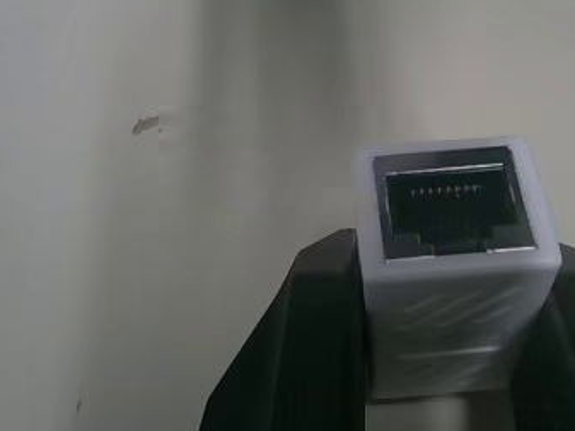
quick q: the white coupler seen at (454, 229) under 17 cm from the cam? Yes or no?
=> Yes.
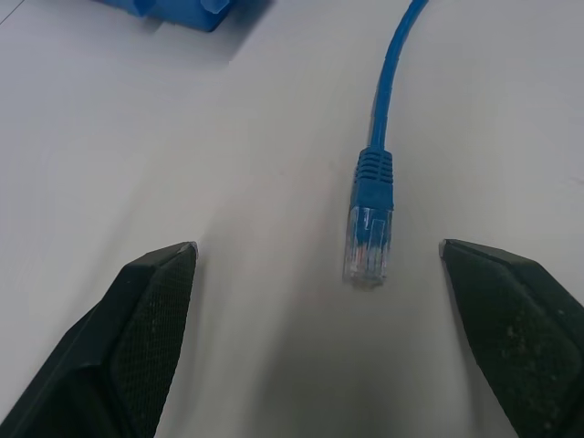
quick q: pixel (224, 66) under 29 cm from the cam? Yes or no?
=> Yes.
